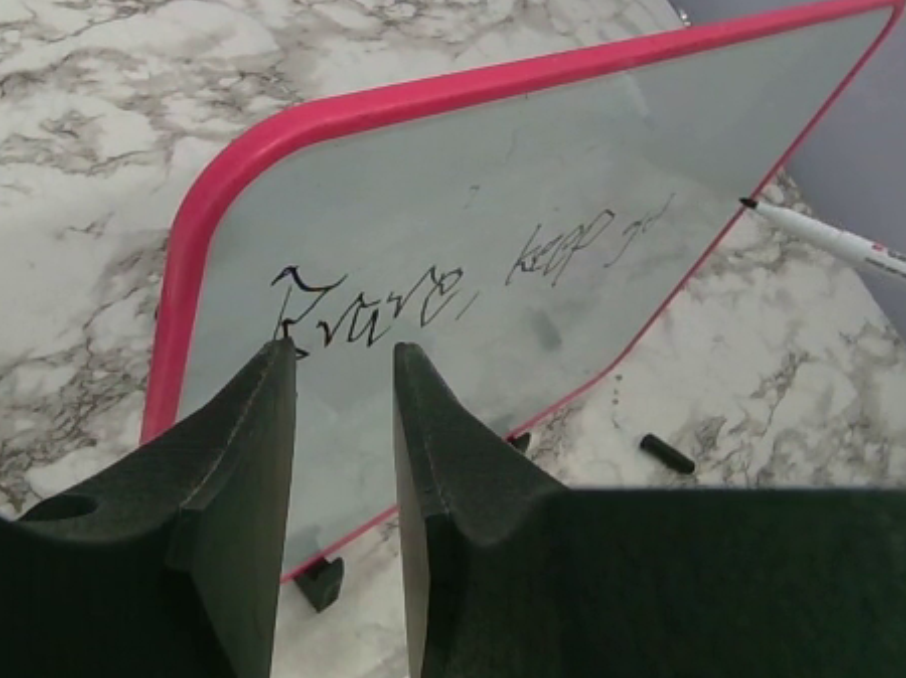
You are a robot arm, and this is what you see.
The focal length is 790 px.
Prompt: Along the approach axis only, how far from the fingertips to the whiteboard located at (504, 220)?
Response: 7.3 cm

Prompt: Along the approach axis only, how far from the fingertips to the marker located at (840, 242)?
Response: 10.1 cm

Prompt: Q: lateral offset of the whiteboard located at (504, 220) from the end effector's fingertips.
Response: 4.3 cm to the right

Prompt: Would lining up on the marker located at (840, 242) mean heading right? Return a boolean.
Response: true

